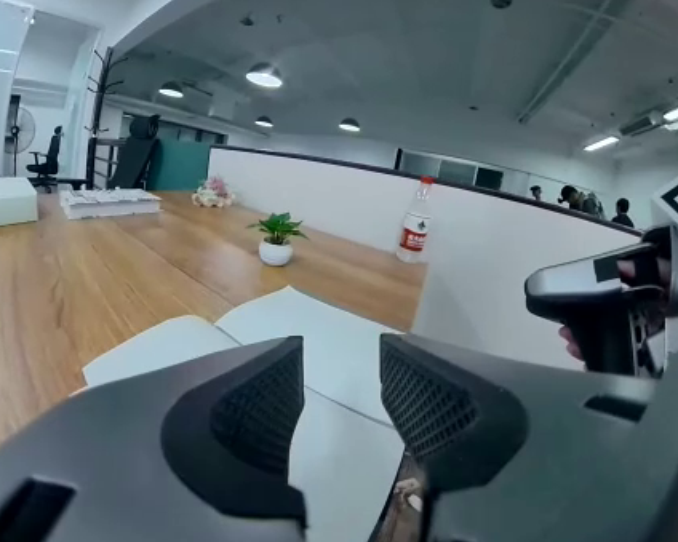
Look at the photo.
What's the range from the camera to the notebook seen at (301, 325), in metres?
Around 0.284 metres.
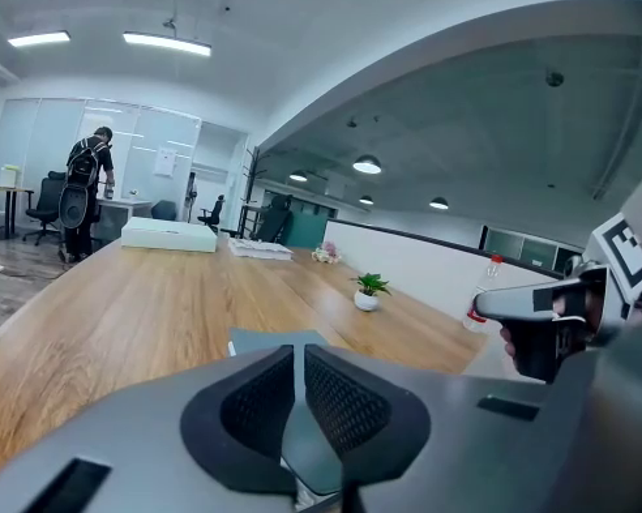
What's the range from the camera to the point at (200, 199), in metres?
Around 3.986 metres.
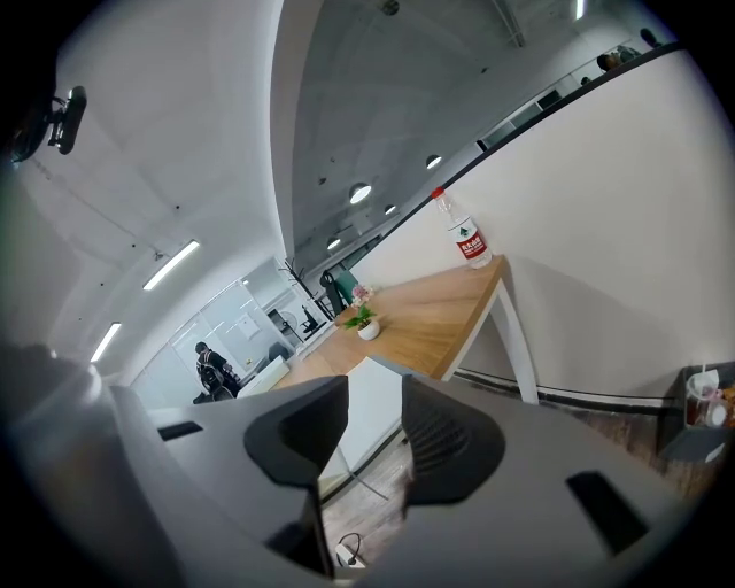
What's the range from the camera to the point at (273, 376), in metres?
Around 0.698 metres.
